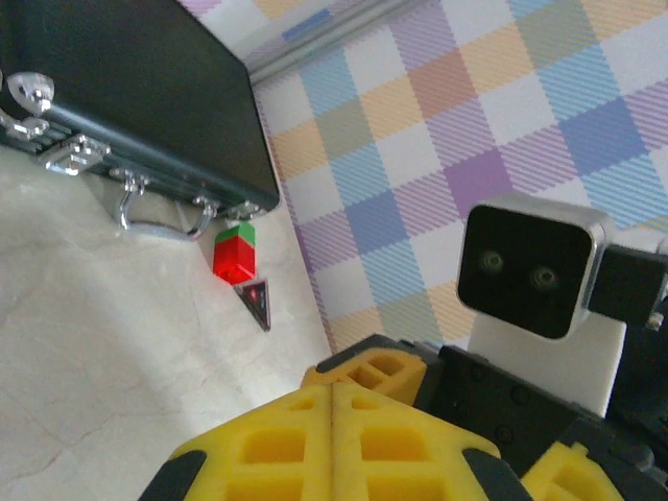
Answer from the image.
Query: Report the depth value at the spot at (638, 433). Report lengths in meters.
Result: 0.174 m.
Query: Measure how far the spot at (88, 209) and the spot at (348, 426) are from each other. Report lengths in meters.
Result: 0.306 m.
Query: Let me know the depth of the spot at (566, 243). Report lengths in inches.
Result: 4.8 in.
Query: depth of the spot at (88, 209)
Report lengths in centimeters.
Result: 30.7 cm.
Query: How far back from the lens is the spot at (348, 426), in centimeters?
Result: 7.0 cm.
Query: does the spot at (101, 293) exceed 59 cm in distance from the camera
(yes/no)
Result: No.
